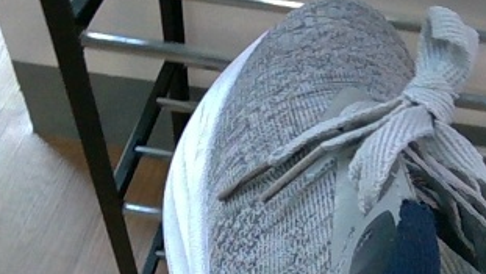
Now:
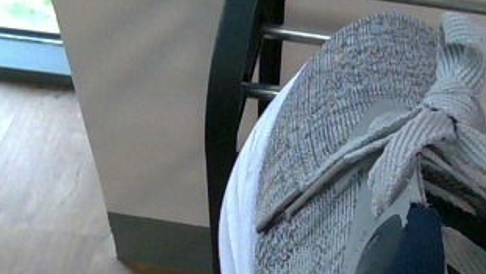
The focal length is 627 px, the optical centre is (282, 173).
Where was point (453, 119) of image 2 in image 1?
moved
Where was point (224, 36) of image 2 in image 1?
moved
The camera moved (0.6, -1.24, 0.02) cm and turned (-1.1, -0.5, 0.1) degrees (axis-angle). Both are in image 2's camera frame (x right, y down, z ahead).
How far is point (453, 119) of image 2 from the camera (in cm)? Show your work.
Same point in image 1: it moved, so can't triangulate
Estimated depth ≈ 13.6 cm
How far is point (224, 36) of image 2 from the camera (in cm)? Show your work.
Same point in image 1: it moved, so can't triangulate
Estimated depth ≈ 29.3 cm
